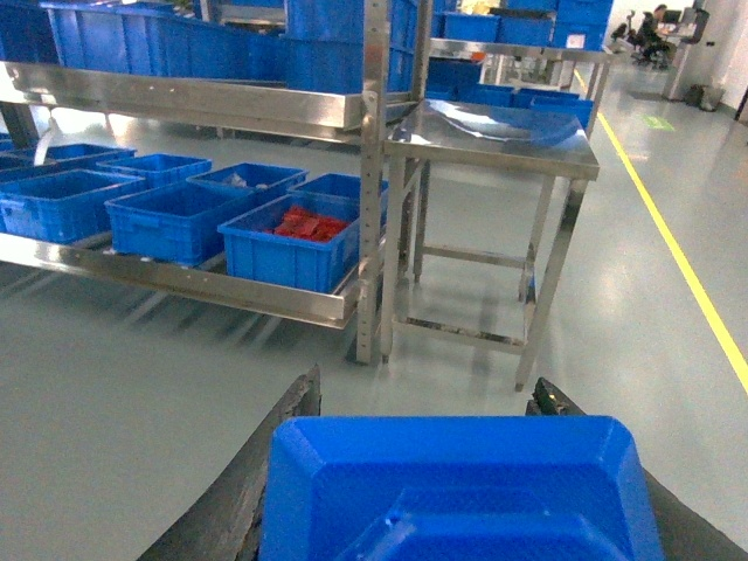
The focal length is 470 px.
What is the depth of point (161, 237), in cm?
148.4
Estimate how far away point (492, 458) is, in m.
0.062
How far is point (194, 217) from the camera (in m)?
1.459
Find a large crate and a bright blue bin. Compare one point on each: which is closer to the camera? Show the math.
Large crate: pixel (261, 256), depth ≈ 138.5 cm
Bright blue bin: pixel (365, 487), depth ≈ 6.0 cm
Depths: 6.0 < 138.5
Answer: bright blue bin
